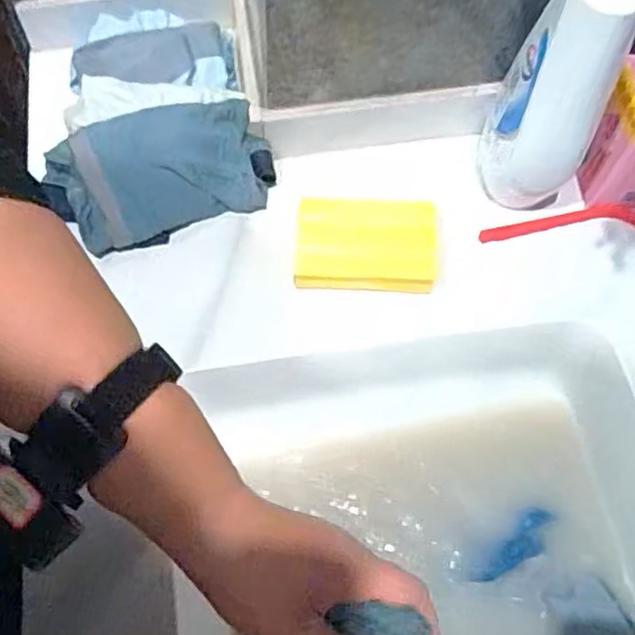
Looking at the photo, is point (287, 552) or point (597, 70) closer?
point (287, 552)

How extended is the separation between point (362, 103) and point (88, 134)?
0.717 ft

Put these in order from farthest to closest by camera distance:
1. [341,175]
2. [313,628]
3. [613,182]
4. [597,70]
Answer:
[341,175] > [613,182] > [597,70] > [313,628]

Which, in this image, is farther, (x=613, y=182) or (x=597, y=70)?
(x=613, y=182)

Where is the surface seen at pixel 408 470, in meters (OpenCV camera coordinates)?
(0.070, 0.122, 0.536)

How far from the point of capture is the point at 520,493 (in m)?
0.53

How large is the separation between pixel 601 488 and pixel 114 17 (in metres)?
0.55

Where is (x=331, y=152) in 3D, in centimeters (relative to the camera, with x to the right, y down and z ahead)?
(0.9, -14.2, 58.7)

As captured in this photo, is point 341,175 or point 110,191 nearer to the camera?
point 110,191

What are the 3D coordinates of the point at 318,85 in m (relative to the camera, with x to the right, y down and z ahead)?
(-0.001, -0.180, 0.533)

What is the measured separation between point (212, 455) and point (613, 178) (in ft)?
1.29

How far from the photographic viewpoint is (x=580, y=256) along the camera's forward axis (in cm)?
55.7

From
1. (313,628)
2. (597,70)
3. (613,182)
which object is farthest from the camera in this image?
(613,182)

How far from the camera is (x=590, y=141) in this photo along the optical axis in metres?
0.53

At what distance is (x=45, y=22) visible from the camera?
0.61 metres

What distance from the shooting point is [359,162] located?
0.60 meters

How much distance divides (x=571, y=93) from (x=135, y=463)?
395mm

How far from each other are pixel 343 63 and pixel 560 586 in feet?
1.38

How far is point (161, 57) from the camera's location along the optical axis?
568 mm

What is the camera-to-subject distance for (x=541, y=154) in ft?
1.75

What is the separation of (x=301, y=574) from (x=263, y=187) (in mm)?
338

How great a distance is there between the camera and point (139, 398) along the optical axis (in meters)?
0.30

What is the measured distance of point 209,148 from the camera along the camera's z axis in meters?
0.54
